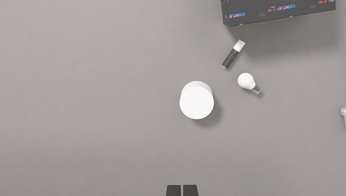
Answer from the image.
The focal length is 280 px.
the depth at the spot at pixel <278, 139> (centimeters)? 45 cm from the camera.
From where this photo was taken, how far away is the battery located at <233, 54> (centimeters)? 41 cm from the camera.
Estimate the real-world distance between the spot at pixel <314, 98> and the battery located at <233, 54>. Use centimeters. It's about 14 cm.
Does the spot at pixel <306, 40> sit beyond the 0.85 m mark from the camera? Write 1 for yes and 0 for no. 0
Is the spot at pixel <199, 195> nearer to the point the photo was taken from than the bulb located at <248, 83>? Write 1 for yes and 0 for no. 0
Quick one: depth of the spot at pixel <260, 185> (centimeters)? Approximately 48 cm.
